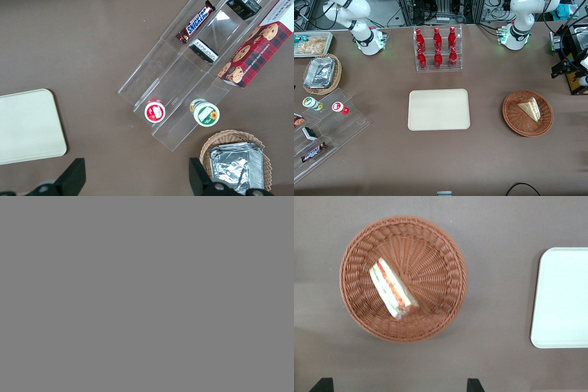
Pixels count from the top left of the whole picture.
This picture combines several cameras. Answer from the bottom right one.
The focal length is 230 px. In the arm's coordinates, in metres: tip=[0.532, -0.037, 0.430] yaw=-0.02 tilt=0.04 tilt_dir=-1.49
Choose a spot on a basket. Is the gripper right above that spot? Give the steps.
Basket: at (446, 253)
Going straight down, the gripper lands at: (411, 302)
Gap right in the picture ≈ 0.083 m
Gap up in the picture ≈ 0.101 m
Picture right, in the arm's axes = (cos(yaw), sin(yaw)) = (cos(-0.02), sin(-0.02)) = (1.000, -0.020)
Picture up, in the arm's axes = (-sin(yaw), cos(yaw)) = (0.020, 1.000)
Move = gap right × picture right + gap up × picture up = 0.083 × (1.000, -0.020) + 0.101 × (0.020, 1.000) = (0.085, 0.099) m
New position = tip + move = (0.532, -0.037) + (0.085, 0.099) = (0.617, 0.062) m
Length of the move = √(0.085² + 0.099²) = 0.130 m
Lined up (within 0.02 m)? 0.130 ≥ 0.02, so no
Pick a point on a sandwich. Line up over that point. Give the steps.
Sandwich: at (393, 288)
Going straight down, the gripper lands at: (411, 302)
Gap right in the picture ≈ -0.040 m
Gap up in the picture ≈ 0.027 m
Picture right, in the arm's axes = (cos(yaw), sin(yaw)) = (cos(-0.02), sin(-0.02)) = (1.000, -0.020)
Picture up, in the arm's axes = (-sin(yaw), cos(yaw)) = (0.020, 1.000)
Move = gap right × picture right + gap up × picture up = -0.040 × (1.000, -0.020) + 0.027 × (0.020, 1.000) = (-0.039, 0.028) m
New position = tip + move = (0.532, -0.037) + (-0.039, 0.028) = (0.493, -0.009) m
Length of the move = √((-0.039)² + 0.028²) = 0.048 m
Already lined up (within 0.02 m)? 0.048 ≥ 0.02, so no
